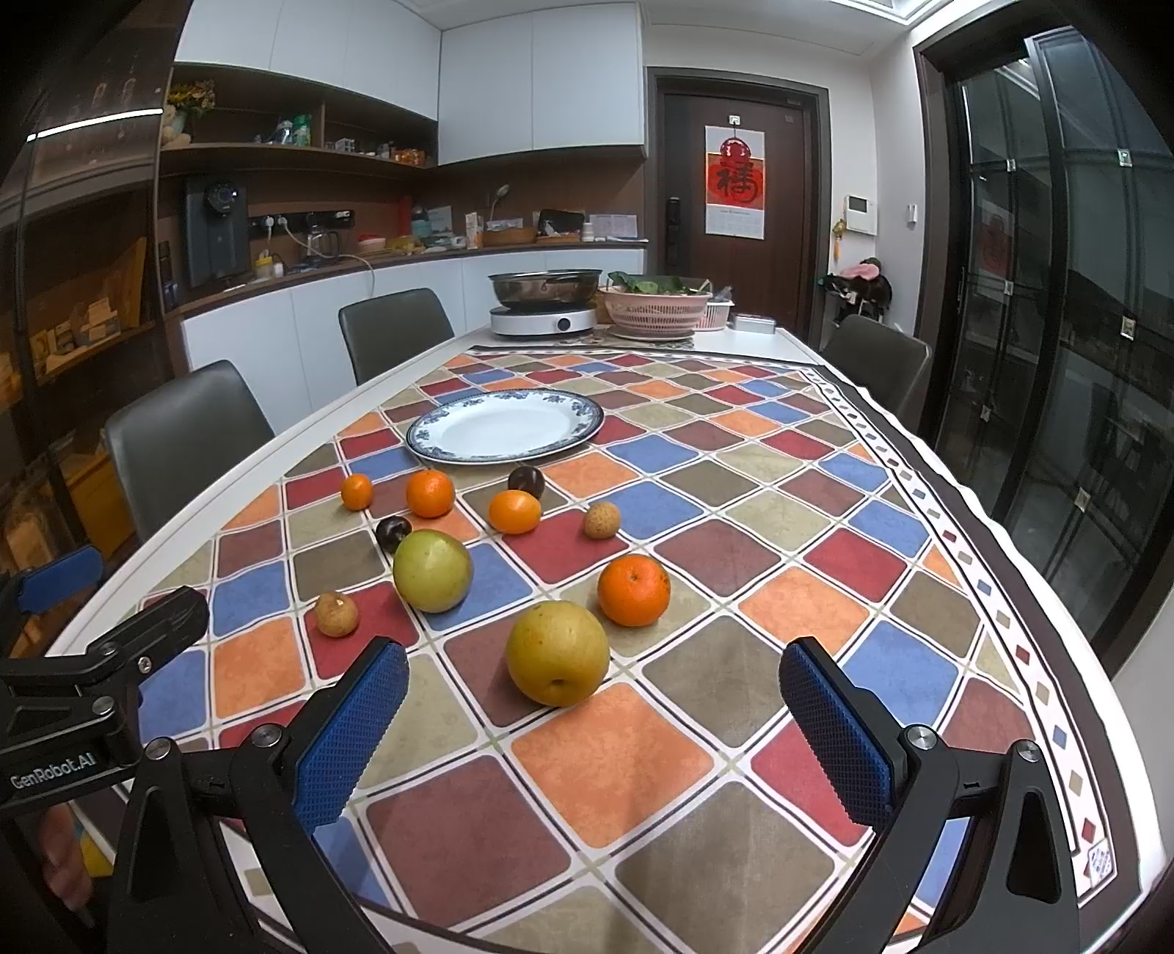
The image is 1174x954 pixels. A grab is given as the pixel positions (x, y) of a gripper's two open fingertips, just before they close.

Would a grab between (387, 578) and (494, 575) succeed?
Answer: Yes

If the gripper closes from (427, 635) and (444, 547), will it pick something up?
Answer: Yes

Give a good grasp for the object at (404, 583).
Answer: [[376, 601], [496, 566]]

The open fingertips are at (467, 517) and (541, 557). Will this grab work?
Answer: No

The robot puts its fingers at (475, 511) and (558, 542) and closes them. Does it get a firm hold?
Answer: Yes

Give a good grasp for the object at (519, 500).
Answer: [[480, 527], [551, 523]]

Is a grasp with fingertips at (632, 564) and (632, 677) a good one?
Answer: No

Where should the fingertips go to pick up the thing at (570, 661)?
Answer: [[511, 617], [627, 727]]

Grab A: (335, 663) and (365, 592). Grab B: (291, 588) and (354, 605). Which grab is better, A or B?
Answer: A

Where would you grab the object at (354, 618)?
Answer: [[306, 614], [381, 633]]

